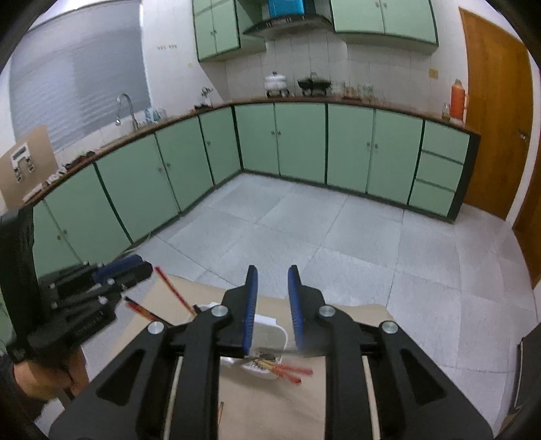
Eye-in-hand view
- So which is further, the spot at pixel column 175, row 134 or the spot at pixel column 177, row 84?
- the spot at pixel column 177, row 84
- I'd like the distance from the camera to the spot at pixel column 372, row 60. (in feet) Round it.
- 4 feet
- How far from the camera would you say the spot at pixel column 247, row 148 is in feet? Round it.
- 7 feet
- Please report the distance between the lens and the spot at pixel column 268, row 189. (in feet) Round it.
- 6 feet
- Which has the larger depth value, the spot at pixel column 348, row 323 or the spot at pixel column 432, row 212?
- the spot at pixel column 432, row 212
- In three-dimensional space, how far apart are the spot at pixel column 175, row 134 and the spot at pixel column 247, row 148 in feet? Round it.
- 3 feet
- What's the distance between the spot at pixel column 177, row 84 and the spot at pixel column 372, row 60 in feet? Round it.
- 6 feet
